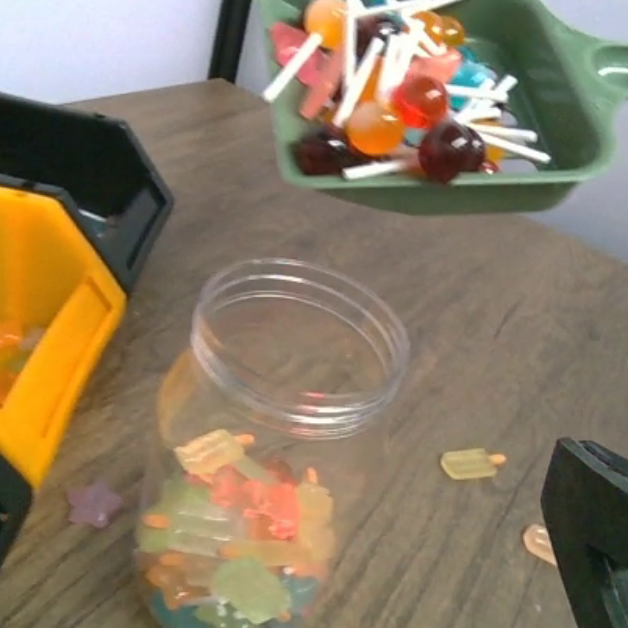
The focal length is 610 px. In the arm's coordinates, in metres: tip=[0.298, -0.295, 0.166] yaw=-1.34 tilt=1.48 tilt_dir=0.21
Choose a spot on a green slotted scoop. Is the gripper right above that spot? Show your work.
Green slotted scoop: pixel (575, 77)
Going straight down, the gripper lands: below the picture
Offset right in the picture: about 0.085 m
Offset up in the picture: about 0.123 m
Picture right, in the arm's axes = (cos(yaw), sin(yaw)) = (cos(-1.34), sin(-1.34)) = (0.229, -0.973)
Picture up, in the arm's axes = (-sin(yaw), cos(yaw)) = (0.973, 0.229)
Move = offset right * picture right + offset up * picture up = 0.085 * (0.229, -0.973) + 0.123 * (0.973, 0.229) = (0.139, -0.055) m
New position = tip + move = (0.298, -0.295) + (0.139, -0.055) = (0.437, -0.350) m
Length of the move = sqrt(0.139^2 + (-0.055)^2) = 0.149 m
Lined up (within 0.02 m)? 0.149 >= 0.02, so no
